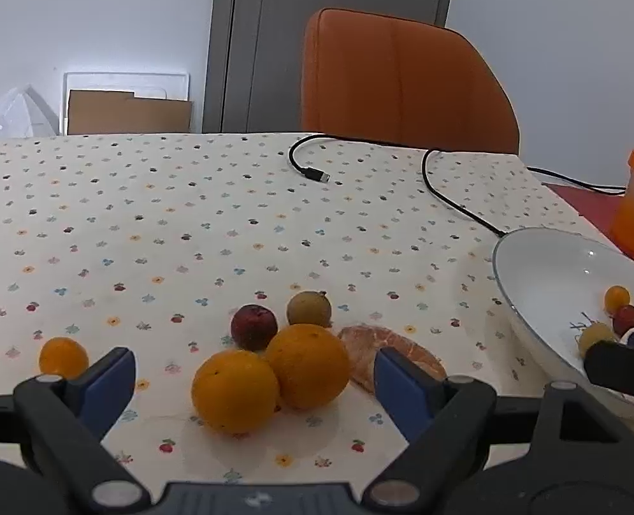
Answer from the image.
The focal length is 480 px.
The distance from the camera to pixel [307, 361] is 21.7 cm.
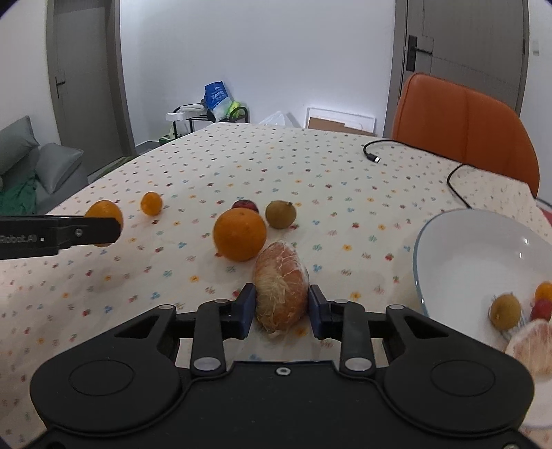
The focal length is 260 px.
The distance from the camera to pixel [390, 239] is 22.2 cm.
